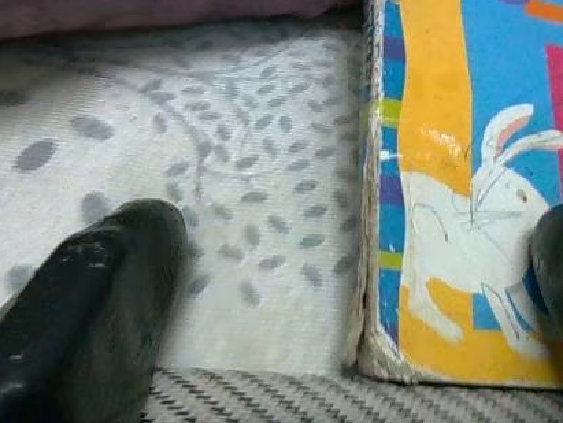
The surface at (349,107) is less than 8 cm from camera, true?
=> no
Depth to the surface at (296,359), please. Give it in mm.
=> 102 mm
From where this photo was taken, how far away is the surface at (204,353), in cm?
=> 10.3 cm
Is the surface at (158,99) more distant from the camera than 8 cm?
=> yes
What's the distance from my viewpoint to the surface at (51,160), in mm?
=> 120 mm
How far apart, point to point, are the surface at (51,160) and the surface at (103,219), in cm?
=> 4.0 cm
